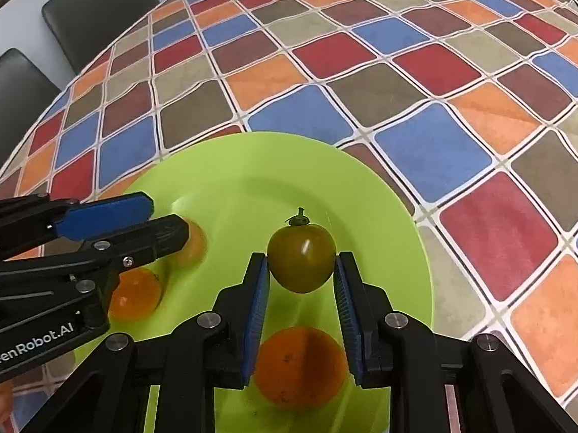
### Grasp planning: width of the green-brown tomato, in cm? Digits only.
2.7

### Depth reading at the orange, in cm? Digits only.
11.0

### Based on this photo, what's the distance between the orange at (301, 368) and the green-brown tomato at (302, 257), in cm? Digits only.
4.8

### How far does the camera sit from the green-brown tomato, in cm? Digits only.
11.0

